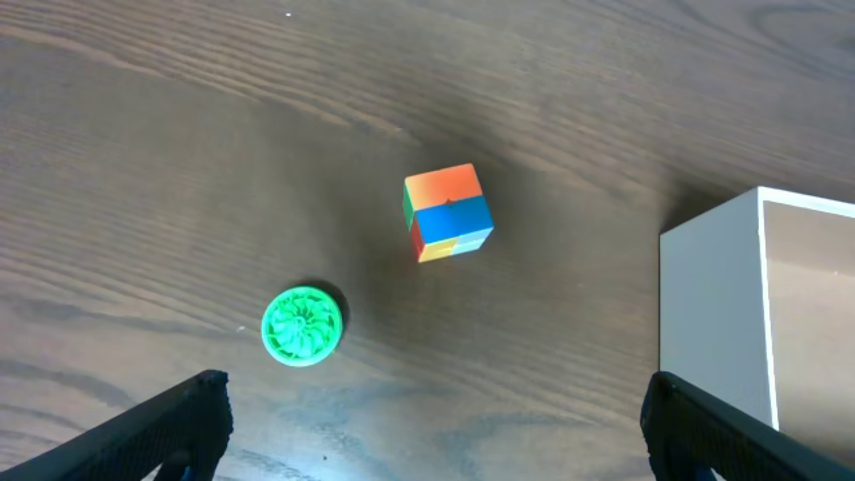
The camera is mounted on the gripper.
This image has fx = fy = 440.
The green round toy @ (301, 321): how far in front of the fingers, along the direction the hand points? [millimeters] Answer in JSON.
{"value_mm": 160}

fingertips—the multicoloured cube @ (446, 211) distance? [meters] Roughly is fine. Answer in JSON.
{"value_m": 0.20}

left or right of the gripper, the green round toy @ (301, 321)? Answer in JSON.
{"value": "left"}

